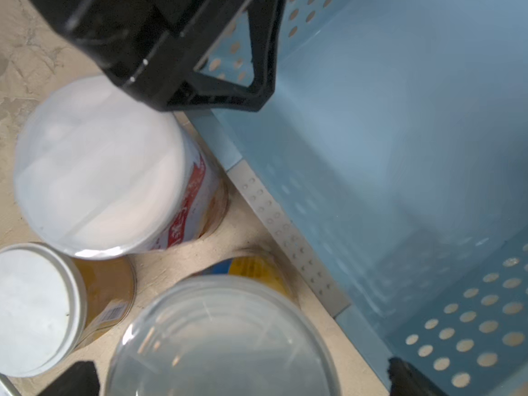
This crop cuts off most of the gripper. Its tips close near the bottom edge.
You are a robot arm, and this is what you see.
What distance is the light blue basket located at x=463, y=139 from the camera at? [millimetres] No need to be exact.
219
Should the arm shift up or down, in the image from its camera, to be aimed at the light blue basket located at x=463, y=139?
up
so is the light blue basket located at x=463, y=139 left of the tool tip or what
No
